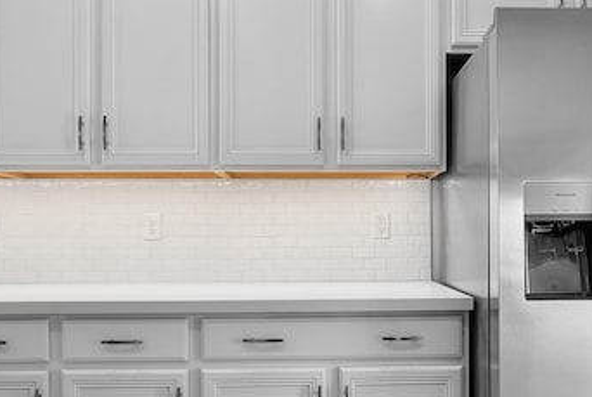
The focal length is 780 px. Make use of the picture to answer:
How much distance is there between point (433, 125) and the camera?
298cm

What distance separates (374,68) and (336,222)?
0.69 m

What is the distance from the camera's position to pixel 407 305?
2.53 metres

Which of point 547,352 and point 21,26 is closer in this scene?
point 547,352

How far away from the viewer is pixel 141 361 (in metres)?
2.57

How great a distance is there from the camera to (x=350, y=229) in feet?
10.9

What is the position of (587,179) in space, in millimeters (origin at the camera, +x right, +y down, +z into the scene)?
(836, -55, 2212)

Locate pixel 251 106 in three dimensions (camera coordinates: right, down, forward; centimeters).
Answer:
(-16, -34, 298)

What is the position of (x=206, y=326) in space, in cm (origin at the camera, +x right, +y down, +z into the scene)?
(-29, 42, 257)

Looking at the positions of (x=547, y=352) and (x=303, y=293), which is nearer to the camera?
(x=547, y=352)

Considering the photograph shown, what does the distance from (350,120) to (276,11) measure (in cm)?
49

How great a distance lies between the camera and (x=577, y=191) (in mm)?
2208

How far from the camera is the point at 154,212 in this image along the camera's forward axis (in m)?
3.32

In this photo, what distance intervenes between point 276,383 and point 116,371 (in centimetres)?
52

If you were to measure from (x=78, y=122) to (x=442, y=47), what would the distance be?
4.56 feet

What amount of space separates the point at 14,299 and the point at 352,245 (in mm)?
1360

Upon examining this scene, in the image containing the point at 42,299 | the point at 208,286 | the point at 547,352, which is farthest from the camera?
the point at 208,286

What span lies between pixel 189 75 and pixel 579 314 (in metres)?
1.65

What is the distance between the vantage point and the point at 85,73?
299 centimetres

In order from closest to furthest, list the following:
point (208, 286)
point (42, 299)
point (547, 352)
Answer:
point (547, 352)
point (42, 299)
point (208, 286)

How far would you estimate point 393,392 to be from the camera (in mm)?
2542

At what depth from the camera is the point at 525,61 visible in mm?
2250
